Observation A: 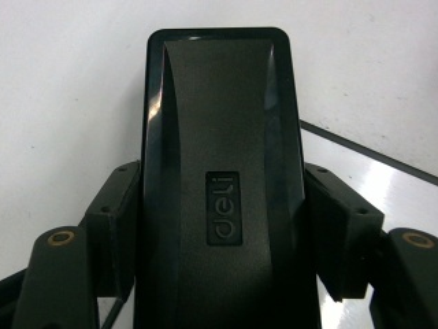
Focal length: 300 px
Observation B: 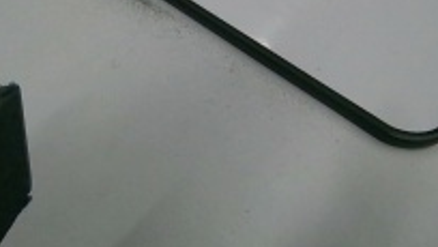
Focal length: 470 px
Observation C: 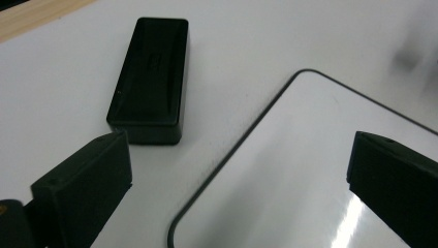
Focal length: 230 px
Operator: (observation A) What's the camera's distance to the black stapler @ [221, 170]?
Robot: roughly 80 millimeters
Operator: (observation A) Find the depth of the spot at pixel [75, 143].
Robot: roughly 126 millimeters
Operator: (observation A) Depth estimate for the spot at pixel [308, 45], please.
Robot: roughly 141 millimeters
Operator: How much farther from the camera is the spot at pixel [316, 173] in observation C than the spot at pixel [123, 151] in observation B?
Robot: 24 millimeters
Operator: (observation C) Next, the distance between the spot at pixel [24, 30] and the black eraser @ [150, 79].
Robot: roughly 218 millimeters
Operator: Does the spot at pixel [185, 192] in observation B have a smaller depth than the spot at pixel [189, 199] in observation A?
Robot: no
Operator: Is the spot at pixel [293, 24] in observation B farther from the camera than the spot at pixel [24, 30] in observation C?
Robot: no
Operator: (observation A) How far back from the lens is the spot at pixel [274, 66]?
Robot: roughly 88 millimeters
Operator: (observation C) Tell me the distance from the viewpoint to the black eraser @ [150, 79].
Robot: roughly 172 millimeters
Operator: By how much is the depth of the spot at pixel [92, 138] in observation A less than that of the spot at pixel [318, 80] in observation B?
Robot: 31 millimeters
